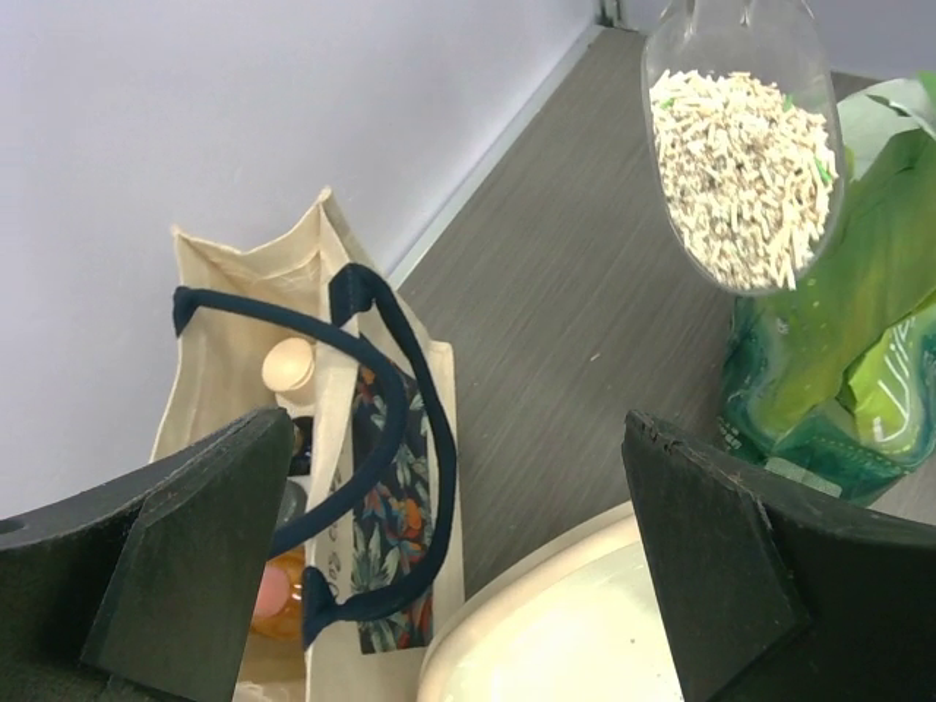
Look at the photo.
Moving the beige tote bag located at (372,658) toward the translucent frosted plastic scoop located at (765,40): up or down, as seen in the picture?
Up
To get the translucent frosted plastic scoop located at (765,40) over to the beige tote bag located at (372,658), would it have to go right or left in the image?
Left
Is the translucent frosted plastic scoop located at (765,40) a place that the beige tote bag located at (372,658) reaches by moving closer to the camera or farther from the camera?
Closer
